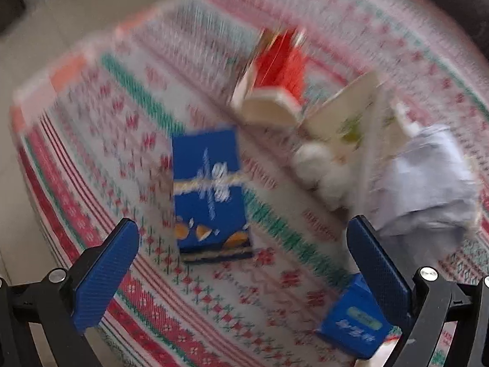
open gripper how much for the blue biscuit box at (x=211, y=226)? 2.1 inches
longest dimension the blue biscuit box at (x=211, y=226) 4.0 inches
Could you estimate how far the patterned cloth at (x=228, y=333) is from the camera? 6.6 inches
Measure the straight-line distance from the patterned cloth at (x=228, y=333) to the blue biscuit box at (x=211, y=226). 3.6 inches
